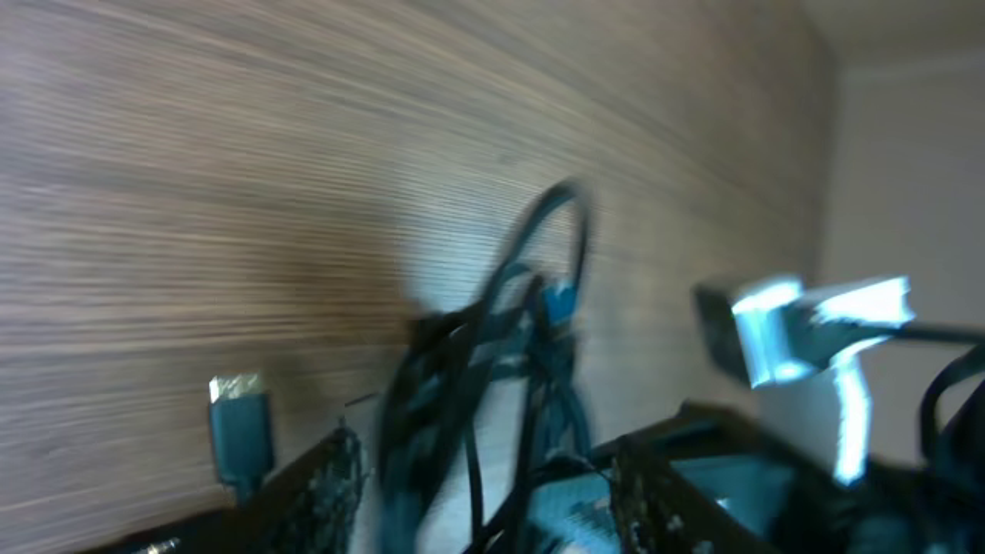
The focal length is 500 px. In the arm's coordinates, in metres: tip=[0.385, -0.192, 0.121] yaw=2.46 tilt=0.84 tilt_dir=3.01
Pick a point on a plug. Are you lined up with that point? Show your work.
Plug: pixel (239, 431)
Spot straight below the gripper: (252, 348)
Gap right in the image ≈ -0.005 m
Gap up in the image ≈ -0.031 m
Image right, in the arm's axes = (cos(yaw), sin(yaw)) = (cos(2.46), sin(2.46)) = (-0.777, 0.630)
Image up, in the arm's axes = (-sin(yaw), cos(yaw)) = (-0.630, -0.777)
Move = gap right · image right + gap up · image up = -0.005 · (-0.777, 0.630) + (-0.031) · (-0.630, -0.777) = (0.023, 0.021) m
Target = tip + move = (0.385, -0.192) + (0.023, 0.021) = (0.408, -0.171) m
Length of the move = √(0.023² + 0.021²) = 0.031 m
Lined up (within 0.02 m)? 0.031 ≥ 0.02, so no
